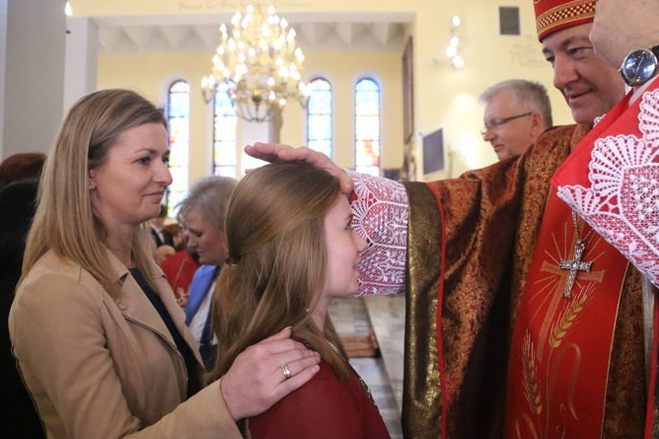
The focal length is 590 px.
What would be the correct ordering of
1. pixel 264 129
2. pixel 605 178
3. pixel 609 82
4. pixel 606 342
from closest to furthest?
pixel 605 178 → pixel 606 342 → pixel 609 82 → pixel 264 129

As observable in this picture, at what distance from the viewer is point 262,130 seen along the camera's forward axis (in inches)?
553

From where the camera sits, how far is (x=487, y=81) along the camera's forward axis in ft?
38.3

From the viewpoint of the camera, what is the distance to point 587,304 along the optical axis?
4.22 feet

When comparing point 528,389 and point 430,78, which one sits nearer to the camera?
point 528,389

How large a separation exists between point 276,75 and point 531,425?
8067 mm

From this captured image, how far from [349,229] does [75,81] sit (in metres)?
10.3

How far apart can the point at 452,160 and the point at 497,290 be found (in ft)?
33.9

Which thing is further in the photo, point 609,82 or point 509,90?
point 509,90

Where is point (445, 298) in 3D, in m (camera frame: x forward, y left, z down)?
(1.43, -0.28, 0.19)

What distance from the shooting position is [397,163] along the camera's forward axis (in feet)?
52.3

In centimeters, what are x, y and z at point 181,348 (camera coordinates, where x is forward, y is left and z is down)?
(184, 46, 40)

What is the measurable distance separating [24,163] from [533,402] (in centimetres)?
208

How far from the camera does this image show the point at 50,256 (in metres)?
1.48

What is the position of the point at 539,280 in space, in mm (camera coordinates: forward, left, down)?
(1404, -501, 146)

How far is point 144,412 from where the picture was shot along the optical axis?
146 cm

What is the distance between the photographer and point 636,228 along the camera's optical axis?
3.20ft

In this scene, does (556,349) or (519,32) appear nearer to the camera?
(556,349)

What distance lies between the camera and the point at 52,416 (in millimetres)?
1394

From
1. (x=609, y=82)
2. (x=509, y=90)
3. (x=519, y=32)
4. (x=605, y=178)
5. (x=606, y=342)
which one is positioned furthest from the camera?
(x=519, y=32)

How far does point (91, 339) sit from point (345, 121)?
15135 mm

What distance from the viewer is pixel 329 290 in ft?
4.20

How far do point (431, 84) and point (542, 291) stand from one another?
11037mm
